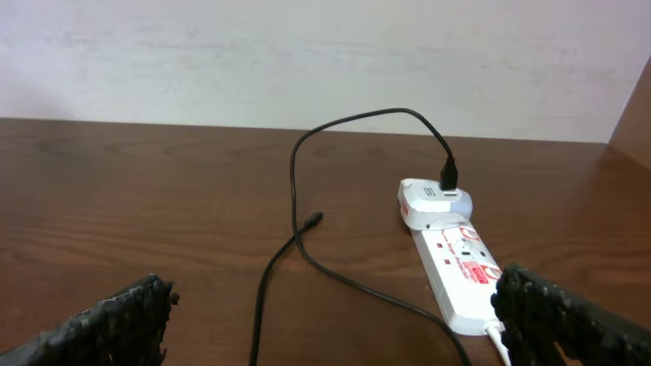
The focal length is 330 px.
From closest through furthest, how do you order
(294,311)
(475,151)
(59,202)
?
(294,311)
(59,202)
(475,151)

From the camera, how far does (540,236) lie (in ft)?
1.251

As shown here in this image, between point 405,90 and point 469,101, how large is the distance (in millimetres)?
119

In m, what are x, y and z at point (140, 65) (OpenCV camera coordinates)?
(-0.307, -0.196, 0.554)

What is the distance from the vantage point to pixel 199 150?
52.2 centimetres

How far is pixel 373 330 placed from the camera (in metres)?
0.268

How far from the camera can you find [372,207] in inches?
16.28

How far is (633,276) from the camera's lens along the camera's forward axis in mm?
334

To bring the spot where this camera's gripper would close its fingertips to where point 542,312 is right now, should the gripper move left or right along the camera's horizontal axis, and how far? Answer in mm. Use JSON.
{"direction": "right", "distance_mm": 51}

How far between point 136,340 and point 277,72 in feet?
1.745

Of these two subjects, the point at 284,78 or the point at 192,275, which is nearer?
the point at 192,275

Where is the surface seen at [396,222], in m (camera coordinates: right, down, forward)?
(0.087, 0.048, 0.391)

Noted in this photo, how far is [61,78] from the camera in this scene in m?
0.566

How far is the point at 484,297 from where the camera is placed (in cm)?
26.9

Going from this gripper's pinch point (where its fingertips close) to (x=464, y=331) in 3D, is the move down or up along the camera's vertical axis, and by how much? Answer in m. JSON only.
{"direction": "down", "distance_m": 0.086}

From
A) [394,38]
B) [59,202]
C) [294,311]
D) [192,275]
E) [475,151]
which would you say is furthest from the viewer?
[475,151]

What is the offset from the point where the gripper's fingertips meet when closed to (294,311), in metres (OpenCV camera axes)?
(-0.024, 0.076, 0.186)

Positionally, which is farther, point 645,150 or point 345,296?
point 645,150

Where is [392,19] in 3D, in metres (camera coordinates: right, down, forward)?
(0.111, -0.257, 0.521)

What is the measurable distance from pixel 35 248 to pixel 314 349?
30.0 cm

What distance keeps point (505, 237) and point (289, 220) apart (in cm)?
24.9

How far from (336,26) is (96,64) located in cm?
40.9

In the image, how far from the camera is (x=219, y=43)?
21.14 inches

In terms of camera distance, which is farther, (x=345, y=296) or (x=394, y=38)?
(x=394, y=38)

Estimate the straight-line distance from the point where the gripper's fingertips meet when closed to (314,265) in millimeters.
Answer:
234

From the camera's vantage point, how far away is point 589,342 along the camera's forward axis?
63mm

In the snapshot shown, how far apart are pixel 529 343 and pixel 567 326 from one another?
0.058 feet
